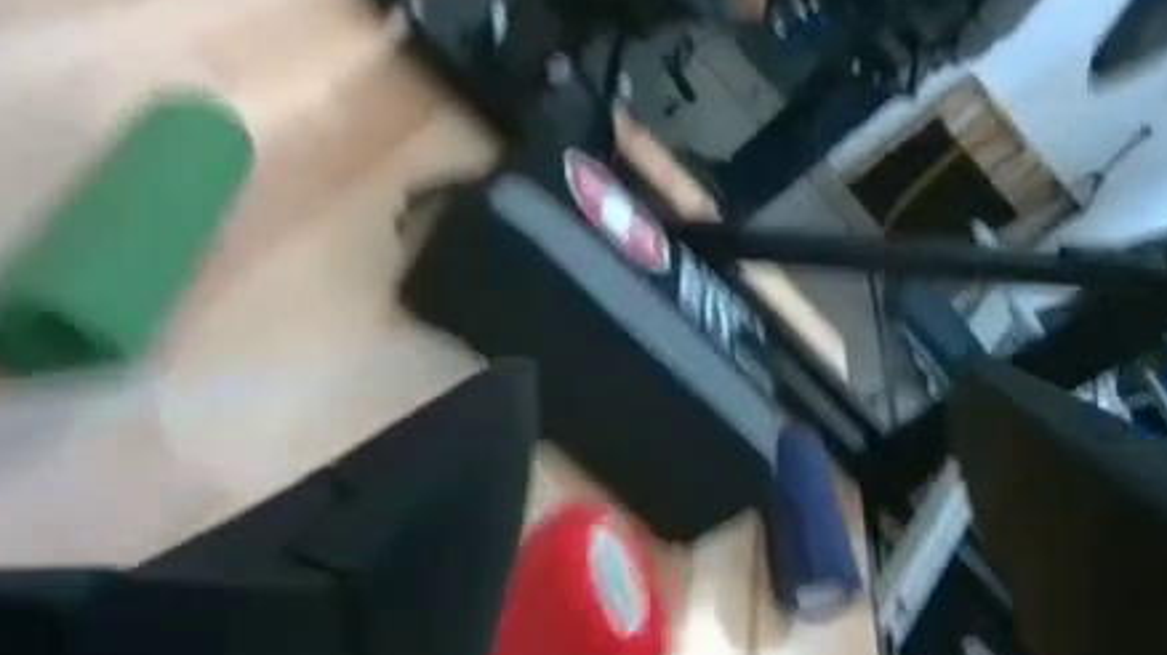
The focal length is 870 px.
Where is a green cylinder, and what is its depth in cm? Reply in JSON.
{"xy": [70, 307], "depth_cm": 20.5}
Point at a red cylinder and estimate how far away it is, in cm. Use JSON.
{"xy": [579, 645], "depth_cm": 19.4}
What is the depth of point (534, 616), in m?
0.199
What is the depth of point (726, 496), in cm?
37.5
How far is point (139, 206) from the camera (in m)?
0.241
